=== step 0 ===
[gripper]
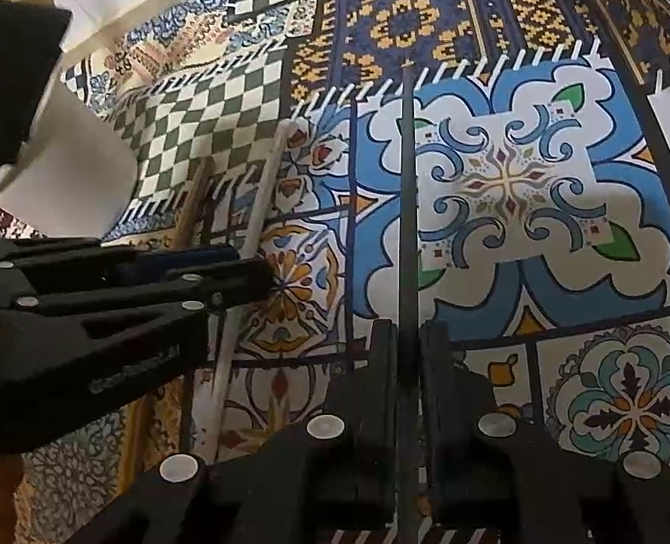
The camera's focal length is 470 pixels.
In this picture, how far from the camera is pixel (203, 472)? 68 millimetres
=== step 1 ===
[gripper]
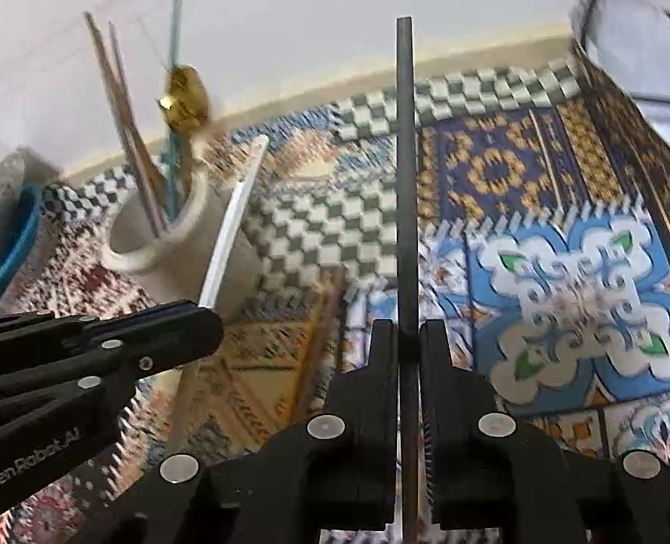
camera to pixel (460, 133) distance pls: 360 millimetres
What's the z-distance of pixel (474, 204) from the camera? 318 millimetres
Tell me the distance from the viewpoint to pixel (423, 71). 385 millimetres
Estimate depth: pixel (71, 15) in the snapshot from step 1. 357 millimetres
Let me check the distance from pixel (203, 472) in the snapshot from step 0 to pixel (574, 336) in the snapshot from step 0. 129 millimetres
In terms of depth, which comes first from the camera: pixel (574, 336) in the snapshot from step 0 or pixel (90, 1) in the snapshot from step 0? pixel (574, 336) in the snapshot from step 0
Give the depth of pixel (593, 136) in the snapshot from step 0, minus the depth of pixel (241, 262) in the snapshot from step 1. -167 millimetres
